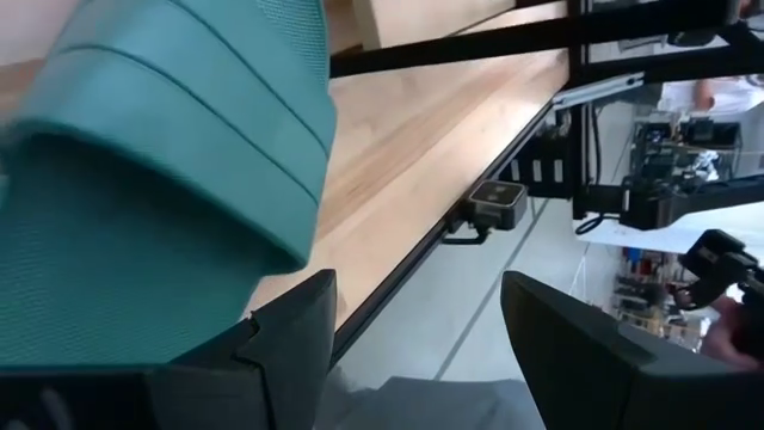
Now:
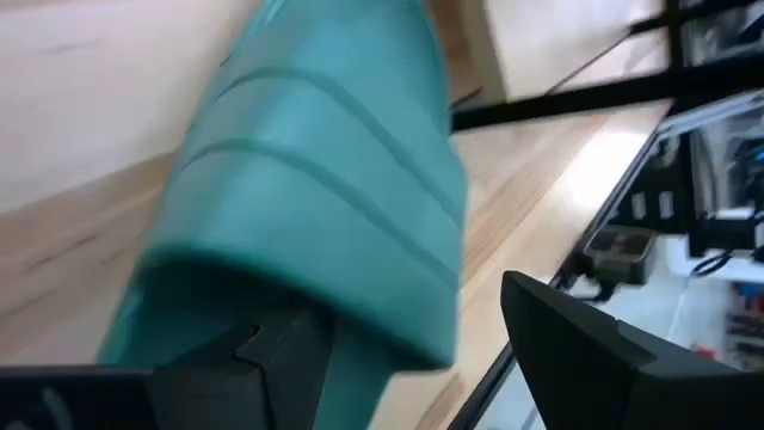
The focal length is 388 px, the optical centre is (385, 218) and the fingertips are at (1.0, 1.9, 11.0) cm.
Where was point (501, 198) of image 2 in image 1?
[391, 143]
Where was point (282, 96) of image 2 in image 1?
[145, 15]
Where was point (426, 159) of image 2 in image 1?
[291, 92]
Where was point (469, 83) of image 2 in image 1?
[353, 37]
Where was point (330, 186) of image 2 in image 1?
[188, 97]
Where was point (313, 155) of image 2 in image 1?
[167, 67]
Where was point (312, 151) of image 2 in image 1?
[166, 63]
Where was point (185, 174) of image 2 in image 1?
[50, 65]
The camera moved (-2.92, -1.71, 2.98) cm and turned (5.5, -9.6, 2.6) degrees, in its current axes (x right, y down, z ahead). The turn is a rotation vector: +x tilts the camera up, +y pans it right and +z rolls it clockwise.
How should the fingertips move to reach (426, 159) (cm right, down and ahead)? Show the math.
In image 1: (291, 92)
Lens distortion: small
With the camera's turn undone = (291, 92) rotated by (-5.5, 9.6, -2.6) degrees = (355, 138)
Parallax in x = 355 − 426 = -71 px
Pixels from centre = 355 − 385 = -30 px
Depth = (focal length × move right − pixels from centre × move ahead) / parallax = (388 × (-2.92) − (-30) × 2.98) / (-71) = (-1132.96 − (-89.4)) / (-71) = -1043.56 / (-71) = 14.7 cm
Right of the camera = (x − centre x) × depth / focal length = (426 − 385) × 14.7 / 388 = 1.6 cm
Down from the camera = (y − centre y) × depth / focal length = (159 − 218) × 14.7 / 388 = -2.2 cm
From the fingertips = (right, down, depth) − fingertips = (1.6, -2.2, 14.7) − (1.0, 1.9, 11.0) = (0.6, -4.1, 3.7) cm
Would the fingertips close on that exact spot? no
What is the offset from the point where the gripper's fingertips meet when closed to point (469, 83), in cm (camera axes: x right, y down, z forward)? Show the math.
In image 1: (353, 37)
Lens distortion: small
With the camera's turn undone = (353, 37) rotated by (-5.5, 9.6, -2.6) degrees = (411, 81)
Parallax in x = 411 − 469 = -58 px
Pixels from centre = 411 − 385 = 26 px
Depth = (focal length × move right − pixels from centre × move ahead) / parallax = (388 × (-2.92) − 26 × 2.98) / (-58) = (-1132.96 − 77.48) / (-58) = -1210.44 / (-58) = 20.9 cm
Right of the camera = (x − centre x) × depth / focal length = (469 − 385) × 20.9 / 388 = 4.5 cm
Down from the camera = (y − centre y) × depth / focal length = (83 − 218) × 20.9 / 388 = -7.3 cm
From the fingertips = (right, down, depth) − fingertips = (4.5, -7.3, 20.9) − (1.0, 1.9, 11.0) = (3.5, -9.2, 9.9) cm
Would the fingertips close on that exact spot? no
